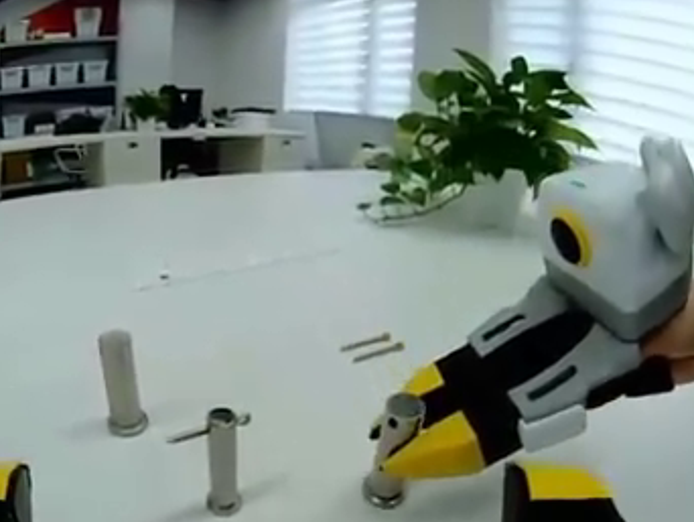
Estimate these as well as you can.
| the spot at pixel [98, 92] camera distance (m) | 4.31 |
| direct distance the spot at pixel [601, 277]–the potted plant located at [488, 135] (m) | 0.68 |
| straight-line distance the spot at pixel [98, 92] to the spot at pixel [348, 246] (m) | 5.14 |
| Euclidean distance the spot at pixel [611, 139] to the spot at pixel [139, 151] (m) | 3.00 |
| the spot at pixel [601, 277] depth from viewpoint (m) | 0.16 |
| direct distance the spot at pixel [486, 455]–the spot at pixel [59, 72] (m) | 5.55 |
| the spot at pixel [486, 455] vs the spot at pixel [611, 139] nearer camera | spot at pixel [486, 455] |
